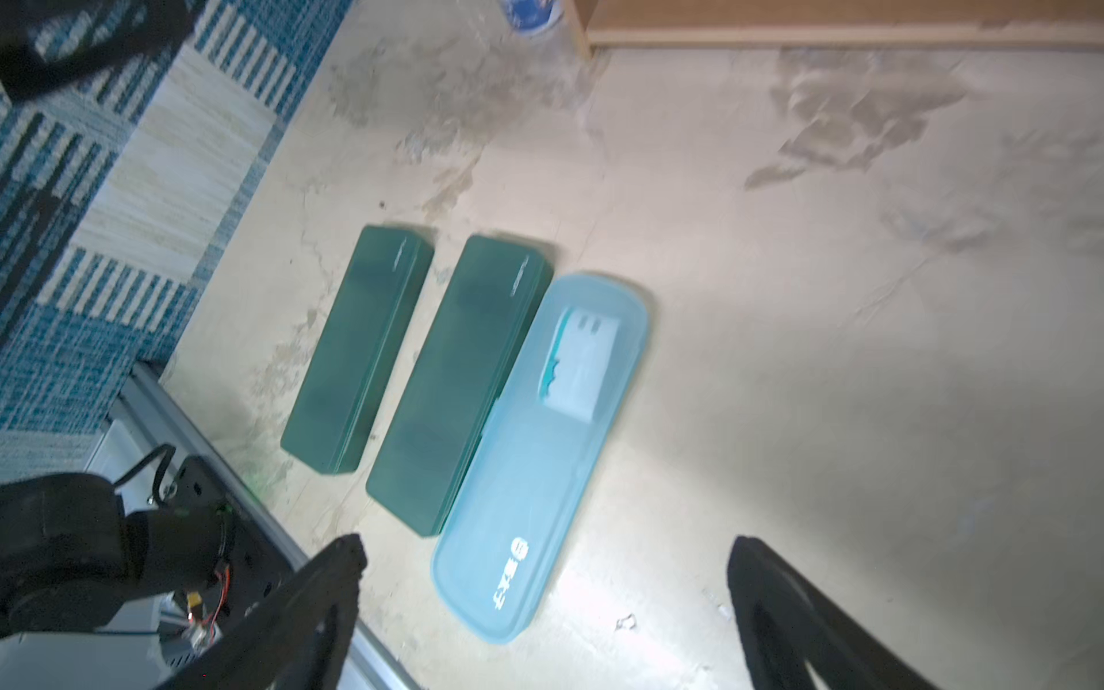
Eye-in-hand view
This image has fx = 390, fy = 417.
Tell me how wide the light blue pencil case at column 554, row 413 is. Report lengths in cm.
7.8 cm

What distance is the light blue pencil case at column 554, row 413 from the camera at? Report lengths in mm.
246 mm

